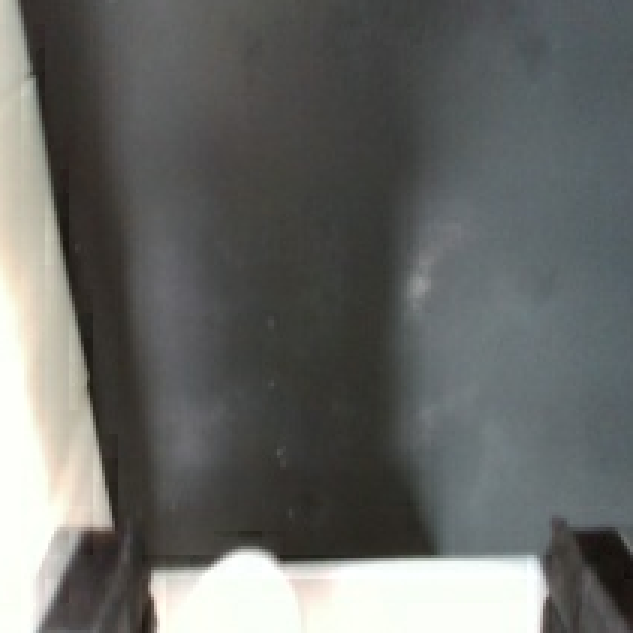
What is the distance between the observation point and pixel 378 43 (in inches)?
4.44

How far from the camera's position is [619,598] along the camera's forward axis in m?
0.072

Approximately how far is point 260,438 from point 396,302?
1.92 inches

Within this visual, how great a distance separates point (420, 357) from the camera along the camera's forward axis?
0.141 metres

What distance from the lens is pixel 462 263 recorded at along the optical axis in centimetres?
13.2

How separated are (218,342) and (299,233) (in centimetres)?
3.1

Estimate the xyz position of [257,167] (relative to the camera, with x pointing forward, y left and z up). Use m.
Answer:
(0.121, 0.015, 0.021)

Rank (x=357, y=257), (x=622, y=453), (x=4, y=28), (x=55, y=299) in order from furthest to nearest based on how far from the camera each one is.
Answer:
(x=622, y=453) → (x=357, y=257) → (x=55, y=299) → (x=4, y=28)

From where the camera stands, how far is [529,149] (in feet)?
0.401

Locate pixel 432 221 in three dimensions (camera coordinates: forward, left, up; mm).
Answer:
(128, -31, 14)

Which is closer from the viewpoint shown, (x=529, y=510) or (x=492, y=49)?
(x=492, y=49)

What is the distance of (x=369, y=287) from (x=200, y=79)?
0.054 meters

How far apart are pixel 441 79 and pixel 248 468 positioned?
0.287 feet

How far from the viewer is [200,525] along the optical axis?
159 mm

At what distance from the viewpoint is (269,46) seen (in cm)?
11.2

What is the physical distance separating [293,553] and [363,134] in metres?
0.080

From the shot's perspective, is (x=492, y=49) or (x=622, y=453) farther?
(x=622, y=453)

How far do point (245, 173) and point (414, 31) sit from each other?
4.6cm

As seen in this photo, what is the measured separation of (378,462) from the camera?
0.153 m

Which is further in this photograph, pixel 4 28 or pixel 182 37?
pixel 182 37

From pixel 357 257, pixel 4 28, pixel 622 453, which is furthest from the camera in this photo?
pixel 622 453

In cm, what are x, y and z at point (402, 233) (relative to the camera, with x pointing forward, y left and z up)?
(12.9, -2.3, 1.3)

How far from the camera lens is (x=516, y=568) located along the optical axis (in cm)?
15.4
